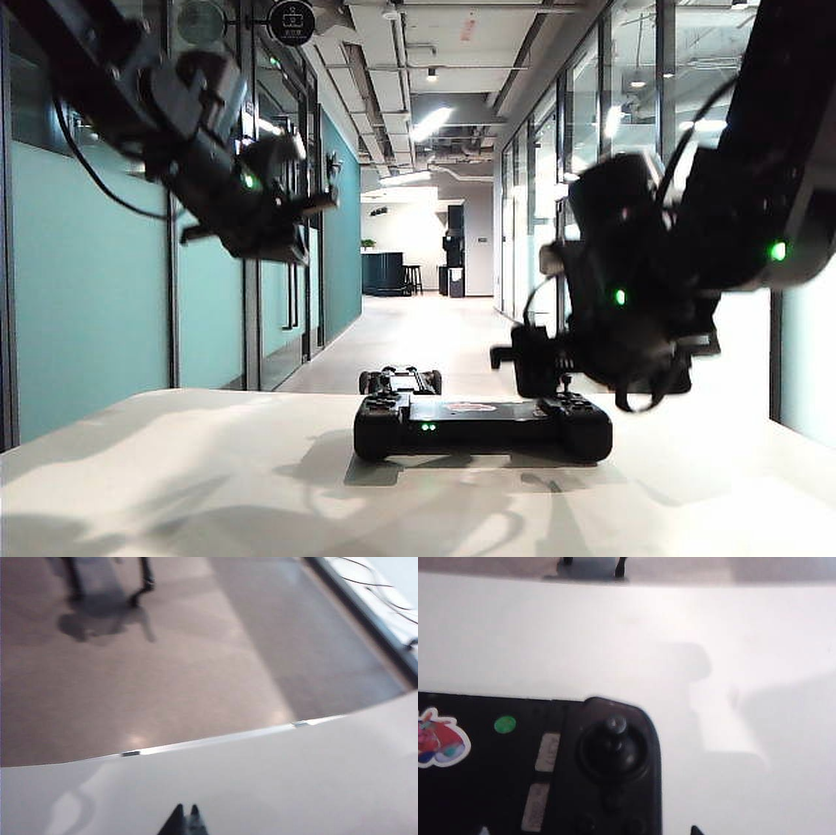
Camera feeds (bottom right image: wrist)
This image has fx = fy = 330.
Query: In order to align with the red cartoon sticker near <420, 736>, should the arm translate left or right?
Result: Left.
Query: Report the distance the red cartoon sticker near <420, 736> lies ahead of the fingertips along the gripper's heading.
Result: 0.060 m.
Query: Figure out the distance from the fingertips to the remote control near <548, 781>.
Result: 0.050 m.
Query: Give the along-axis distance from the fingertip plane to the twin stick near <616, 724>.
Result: 0.056 m.
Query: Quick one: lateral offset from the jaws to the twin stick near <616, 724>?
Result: Right: 0.006 m.
